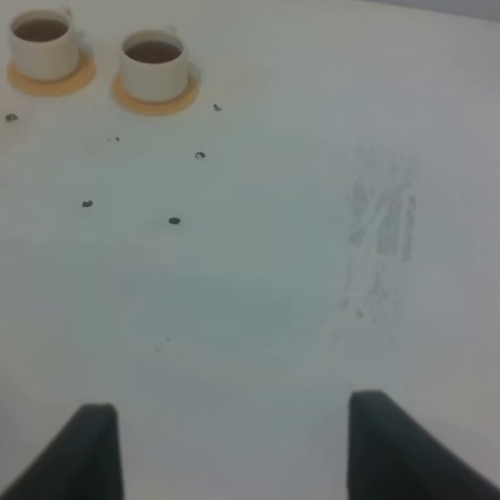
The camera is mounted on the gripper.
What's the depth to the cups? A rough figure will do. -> roughly 536 millimetres
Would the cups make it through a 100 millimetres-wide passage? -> yes
